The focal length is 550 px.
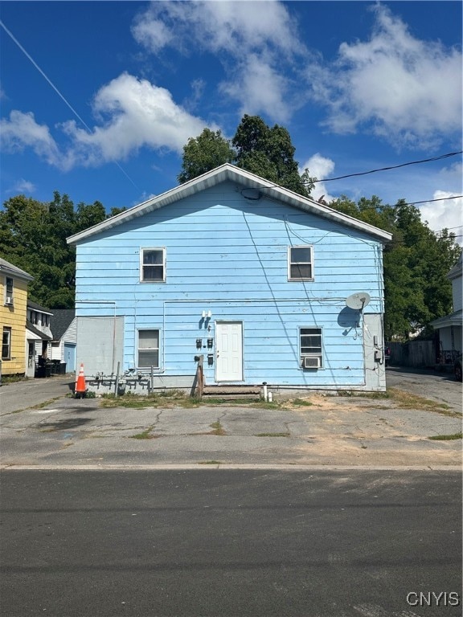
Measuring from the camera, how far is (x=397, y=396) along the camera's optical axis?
17219 mm

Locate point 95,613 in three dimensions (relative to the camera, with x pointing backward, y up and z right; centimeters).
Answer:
(-383, -211, -94)

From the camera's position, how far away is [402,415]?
44.2 ft

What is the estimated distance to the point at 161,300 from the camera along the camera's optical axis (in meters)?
17.8

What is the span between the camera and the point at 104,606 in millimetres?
3924

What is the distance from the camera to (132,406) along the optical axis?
15391mm

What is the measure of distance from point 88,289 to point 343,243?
27.5 feet

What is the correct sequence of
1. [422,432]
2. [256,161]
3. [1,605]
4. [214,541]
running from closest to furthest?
[1,605] < [214,541] < [422,432] < [256,161]

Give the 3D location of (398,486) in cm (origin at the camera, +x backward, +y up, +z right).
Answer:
(-719, -231, 217)

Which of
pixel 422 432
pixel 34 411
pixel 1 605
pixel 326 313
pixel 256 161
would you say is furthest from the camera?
pixel 256 161

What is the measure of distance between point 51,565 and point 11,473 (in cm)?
386

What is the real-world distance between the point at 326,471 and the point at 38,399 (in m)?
12.1

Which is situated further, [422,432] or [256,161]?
[256,161]

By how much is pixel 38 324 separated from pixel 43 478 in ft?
104

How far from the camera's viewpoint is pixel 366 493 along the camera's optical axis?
269 inches

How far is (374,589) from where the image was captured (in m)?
4.16

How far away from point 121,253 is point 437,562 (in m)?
14.9

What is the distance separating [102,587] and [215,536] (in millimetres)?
1377

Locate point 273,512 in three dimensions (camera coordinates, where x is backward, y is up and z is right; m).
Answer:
(-6.06, -2.24, 0.46)

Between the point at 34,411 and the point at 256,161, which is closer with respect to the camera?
the point at 34,411

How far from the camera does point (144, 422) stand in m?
12.6

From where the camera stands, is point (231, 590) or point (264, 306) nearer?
point (231, 590)

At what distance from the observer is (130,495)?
6.86m
